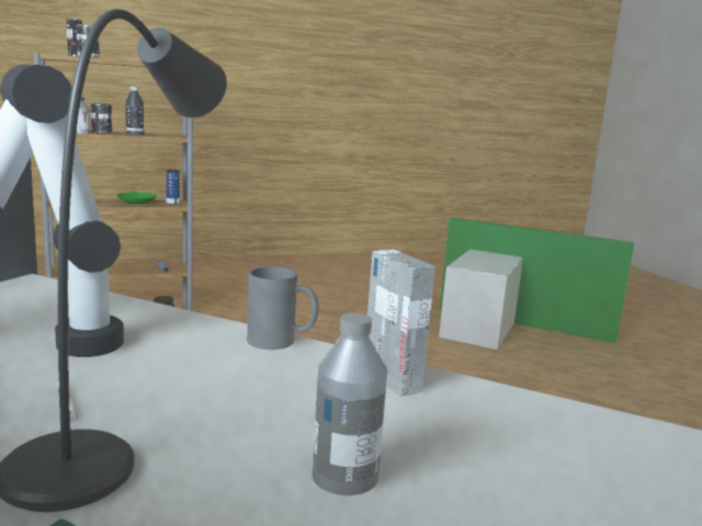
<question>The spot at pixel x=76, y=46 vs the box @ x=400, y=317, which is nearer the lens?</question>
<answer>Closer: the box @ x=400, y=317</answer>
<question>farther from camera: the bottle @ x=349, y=411 than the mug @ x=275, y=307? Return a boolean.</question>
<answer>False</answer>
<question>What's the distance to the spot at pixel x=20, y=419 from the camera position?</question>
<answer>About 720 millimetres from the camera.</answer>
<question>depth from camera for the spot at pixel x=101, y=489</question>
<answer>Around 585 millimetres.</answer>
<question>Is the spot at pixel x=550, y=351 at less than 1000 millimetres from the camera? Return a boolean.</question>
<answer>False</answer>
<question>depth from camera for the spot at pixel x=89, y=317</question>
<answer>892 millimetres from the camera.</answer>
<question>how far apart the bottle @ x=349, y=411 and the mug @ x=275, y=307</question>
<answer>I'd say 368 millimetres.</answer>
